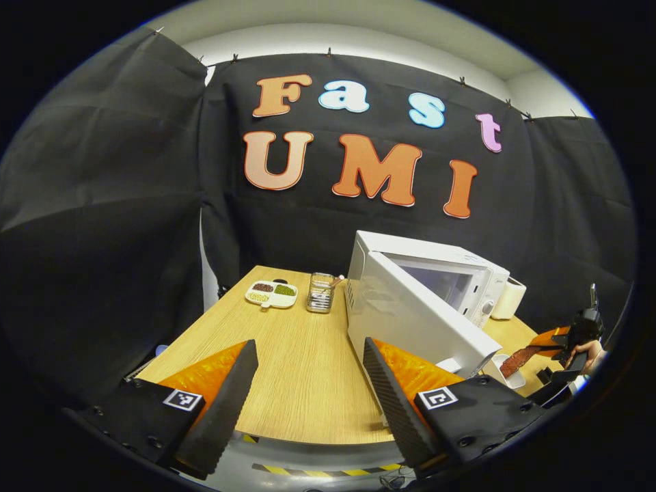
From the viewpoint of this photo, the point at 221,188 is 39.5 in away.
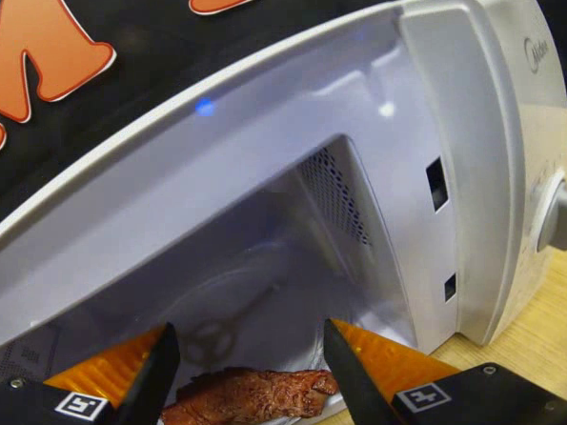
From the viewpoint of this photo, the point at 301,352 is 7.9 in away.
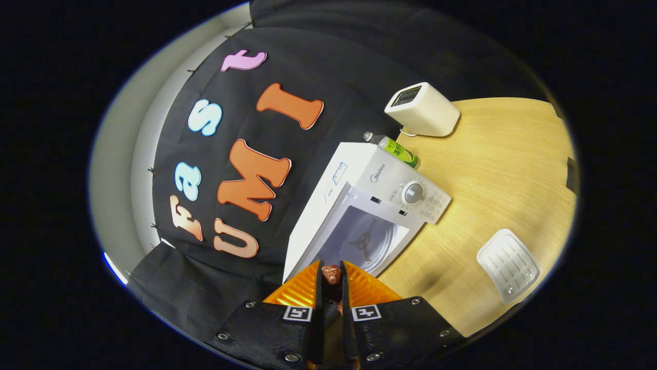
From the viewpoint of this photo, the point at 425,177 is 10.5 in away.
